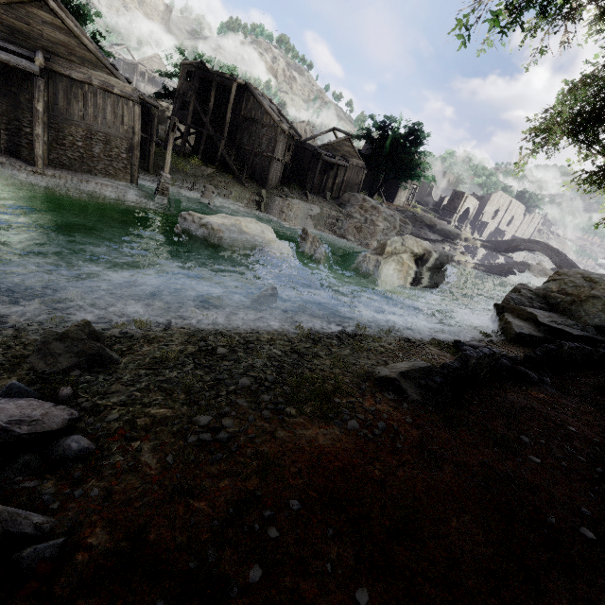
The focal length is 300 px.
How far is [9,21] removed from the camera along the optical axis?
15586 millimetres

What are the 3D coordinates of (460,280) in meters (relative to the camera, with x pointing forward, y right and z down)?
(26.39, 13.81, -1.94)

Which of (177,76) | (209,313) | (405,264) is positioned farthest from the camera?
(177,76)

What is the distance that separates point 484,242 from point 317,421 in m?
62.2

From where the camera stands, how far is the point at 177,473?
3.31 m

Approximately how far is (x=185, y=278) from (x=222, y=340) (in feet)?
19.9

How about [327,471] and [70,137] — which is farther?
[70,137]

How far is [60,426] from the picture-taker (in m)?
3.53

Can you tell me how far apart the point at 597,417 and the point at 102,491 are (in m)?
9.34

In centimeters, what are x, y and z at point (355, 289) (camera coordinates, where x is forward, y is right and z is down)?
(1836, 324, -77)

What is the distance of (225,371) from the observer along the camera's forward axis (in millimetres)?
5734

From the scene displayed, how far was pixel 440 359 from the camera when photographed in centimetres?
877

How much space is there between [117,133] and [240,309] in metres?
18.4

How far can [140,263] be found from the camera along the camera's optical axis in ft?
40.7

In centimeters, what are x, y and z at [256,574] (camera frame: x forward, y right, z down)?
(246, -37, 221)

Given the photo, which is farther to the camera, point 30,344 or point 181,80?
point 181,80

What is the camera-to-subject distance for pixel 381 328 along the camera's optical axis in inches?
435

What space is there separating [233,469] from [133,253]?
41.1 feet

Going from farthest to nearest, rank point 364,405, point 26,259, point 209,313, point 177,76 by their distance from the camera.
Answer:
point 177,76, point 26,259, point 209,313, point 364,405

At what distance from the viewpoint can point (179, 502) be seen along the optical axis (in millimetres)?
2967

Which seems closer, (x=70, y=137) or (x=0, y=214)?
(x=0, y=214)

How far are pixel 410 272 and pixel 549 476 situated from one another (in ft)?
59.5

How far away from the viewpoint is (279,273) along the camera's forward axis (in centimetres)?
1659
